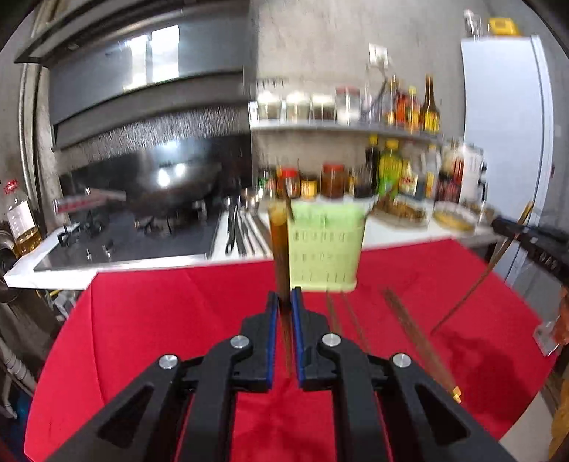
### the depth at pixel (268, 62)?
65.8 cm.

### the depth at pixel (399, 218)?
63.0 cm.

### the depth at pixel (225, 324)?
32.5 cm.

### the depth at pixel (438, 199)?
78.7 cm.

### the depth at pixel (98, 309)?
32.0 cm.

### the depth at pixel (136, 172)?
74.8 cm.

